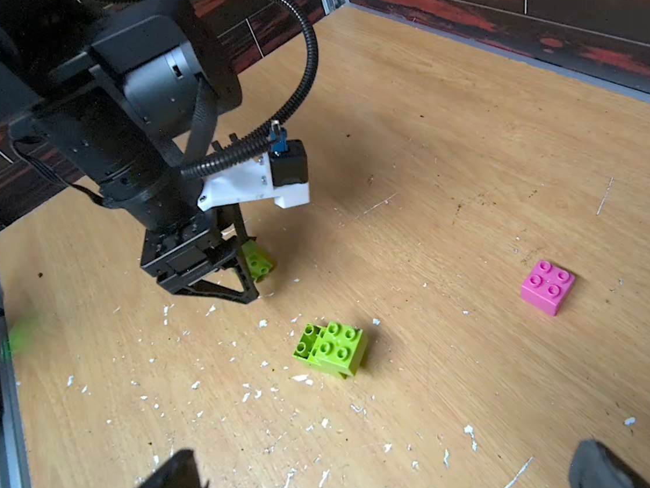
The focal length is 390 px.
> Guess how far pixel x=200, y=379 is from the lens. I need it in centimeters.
39.1 centimeters
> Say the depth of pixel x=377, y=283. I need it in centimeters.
38.4 centimeters
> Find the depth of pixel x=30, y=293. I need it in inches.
21.9 inches
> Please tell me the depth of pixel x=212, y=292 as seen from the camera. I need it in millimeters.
371 millimeters
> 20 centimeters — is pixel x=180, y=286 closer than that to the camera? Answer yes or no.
No
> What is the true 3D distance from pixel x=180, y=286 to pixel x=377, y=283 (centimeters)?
17.7 centimeters
